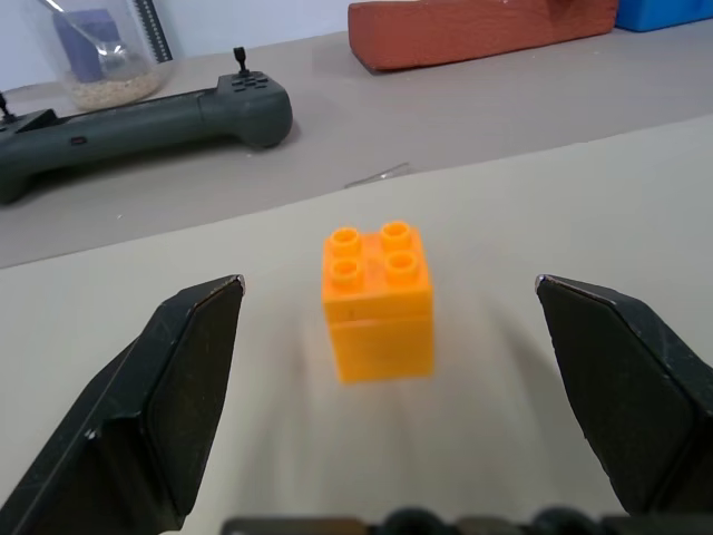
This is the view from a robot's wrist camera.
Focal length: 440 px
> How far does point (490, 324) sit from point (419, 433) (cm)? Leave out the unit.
4.7
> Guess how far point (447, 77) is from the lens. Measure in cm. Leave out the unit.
36.0
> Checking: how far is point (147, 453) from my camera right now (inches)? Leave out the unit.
2.4
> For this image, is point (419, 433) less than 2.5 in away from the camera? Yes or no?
No.
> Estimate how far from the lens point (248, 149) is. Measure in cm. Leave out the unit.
29.9
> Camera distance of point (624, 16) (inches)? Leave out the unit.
15.3
